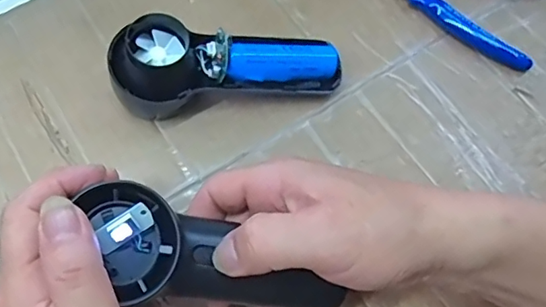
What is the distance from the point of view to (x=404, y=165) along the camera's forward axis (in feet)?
1.16

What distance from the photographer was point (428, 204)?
10.07 inches

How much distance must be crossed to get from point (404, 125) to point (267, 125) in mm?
91

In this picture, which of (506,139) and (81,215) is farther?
(506,139)

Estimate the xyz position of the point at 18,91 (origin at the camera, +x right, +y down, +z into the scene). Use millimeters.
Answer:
(-177, -43, 350)

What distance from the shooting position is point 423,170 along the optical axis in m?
0.35

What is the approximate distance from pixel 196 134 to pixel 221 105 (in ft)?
0.09

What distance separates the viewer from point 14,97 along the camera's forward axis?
348 mm

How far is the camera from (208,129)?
0.35 metres

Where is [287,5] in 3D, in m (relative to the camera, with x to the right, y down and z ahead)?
(0.010, -0.111, 0.397)

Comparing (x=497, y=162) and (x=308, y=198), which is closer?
(x=308, y=198)

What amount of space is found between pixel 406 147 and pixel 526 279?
0.374 feet

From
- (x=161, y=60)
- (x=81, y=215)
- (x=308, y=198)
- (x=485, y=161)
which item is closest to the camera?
(x=81, y=215)

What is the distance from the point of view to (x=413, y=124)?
1.192 ft

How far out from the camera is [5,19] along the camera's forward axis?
37.3 centimetres

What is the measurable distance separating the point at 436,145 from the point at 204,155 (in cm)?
15.3

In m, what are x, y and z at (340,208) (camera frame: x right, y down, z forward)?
(0.029, 0.024, 0.238)

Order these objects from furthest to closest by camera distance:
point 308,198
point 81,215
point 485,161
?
1. point 485,161
2. point 308,198
3. point 81,215

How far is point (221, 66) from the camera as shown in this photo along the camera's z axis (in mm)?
328

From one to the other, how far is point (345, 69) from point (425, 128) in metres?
0.07

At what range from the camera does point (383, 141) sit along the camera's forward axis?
358 mm

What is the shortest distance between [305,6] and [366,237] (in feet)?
0.72

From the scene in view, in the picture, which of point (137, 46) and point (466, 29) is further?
point (466, 29)
